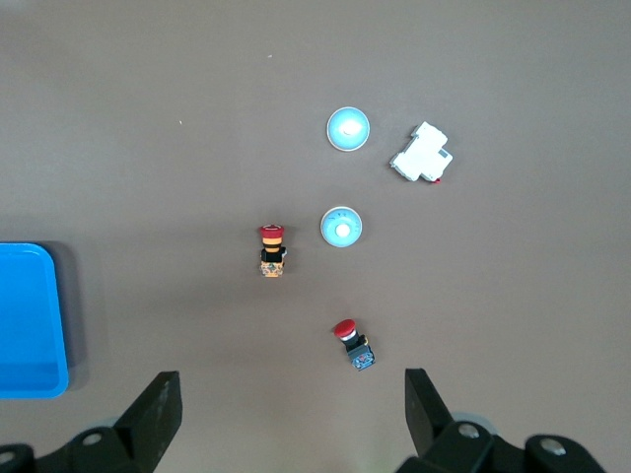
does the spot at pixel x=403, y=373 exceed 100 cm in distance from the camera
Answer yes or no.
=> No
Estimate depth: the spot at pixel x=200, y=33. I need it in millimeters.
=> It's 558 mm away.
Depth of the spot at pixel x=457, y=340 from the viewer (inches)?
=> 25.1 in.
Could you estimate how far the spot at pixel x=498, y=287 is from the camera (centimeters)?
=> The spot at pixel x=498, y=287 sits about 62.0 cm away.
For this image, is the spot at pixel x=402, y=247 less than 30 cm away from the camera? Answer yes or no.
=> No
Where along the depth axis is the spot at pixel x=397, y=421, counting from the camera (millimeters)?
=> I'd say 664 mm.
